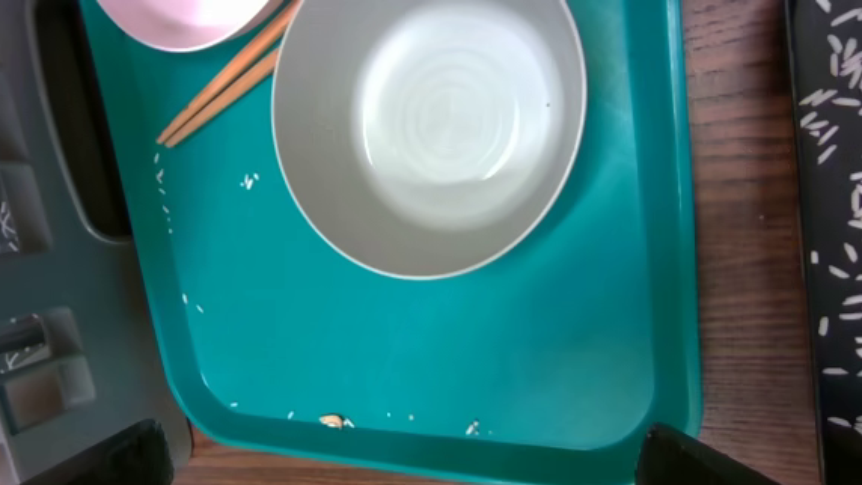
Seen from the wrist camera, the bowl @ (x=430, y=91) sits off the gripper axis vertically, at 54mm up.
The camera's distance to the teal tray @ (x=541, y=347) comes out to 216mm.
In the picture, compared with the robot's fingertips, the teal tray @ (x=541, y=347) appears higher.
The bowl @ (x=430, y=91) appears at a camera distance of 212mm.
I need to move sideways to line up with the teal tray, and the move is 61mm right.
